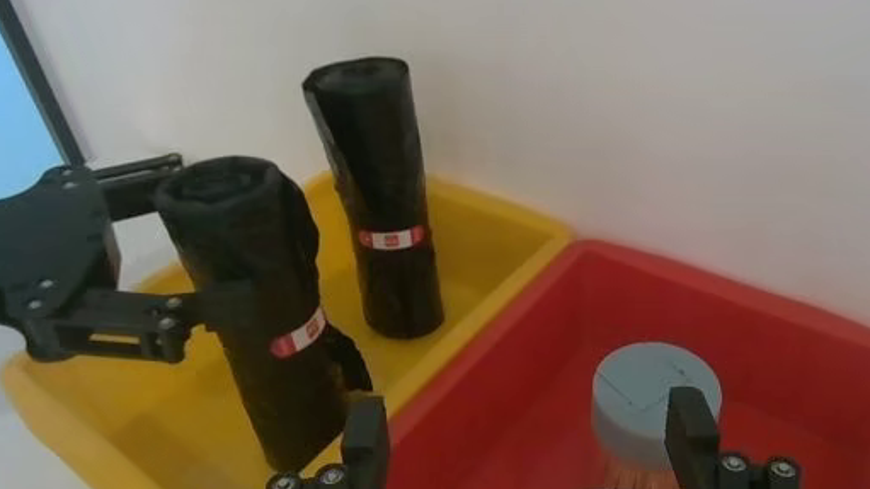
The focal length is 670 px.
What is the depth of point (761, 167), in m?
0.280
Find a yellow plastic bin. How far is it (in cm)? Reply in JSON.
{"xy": [157, 435], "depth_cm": 34.7}
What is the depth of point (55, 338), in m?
0.219
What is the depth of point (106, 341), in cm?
22.9
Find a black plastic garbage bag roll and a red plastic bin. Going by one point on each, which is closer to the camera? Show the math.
Black plastic garbage bag roll: at (356, 99), depth ≈ 28.7 cm
Red plastic bin: at (492, 443), depth ≈ 32.2 cm
Compare the depths: 28.7 < 32.2
Closer: black plastic garbage bag roll
